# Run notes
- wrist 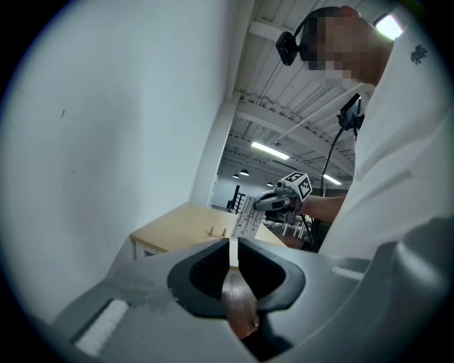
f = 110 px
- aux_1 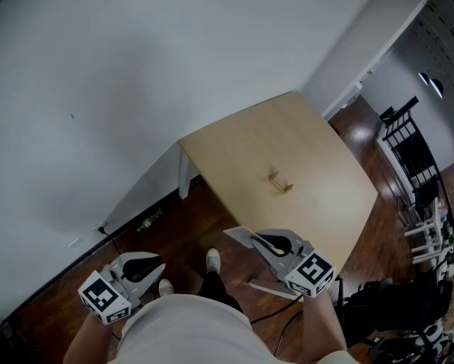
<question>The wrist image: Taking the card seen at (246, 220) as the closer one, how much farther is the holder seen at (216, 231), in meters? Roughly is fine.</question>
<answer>0.4 m</answer>
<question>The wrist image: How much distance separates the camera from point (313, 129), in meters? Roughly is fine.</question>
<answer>2.0 m</answer>
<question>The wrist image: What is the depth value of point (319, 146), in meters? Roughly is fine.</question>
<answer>2.1 m</answer>
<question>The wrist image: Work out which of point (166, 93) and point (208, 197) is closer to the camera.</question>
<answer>point (166, 93)</answer>
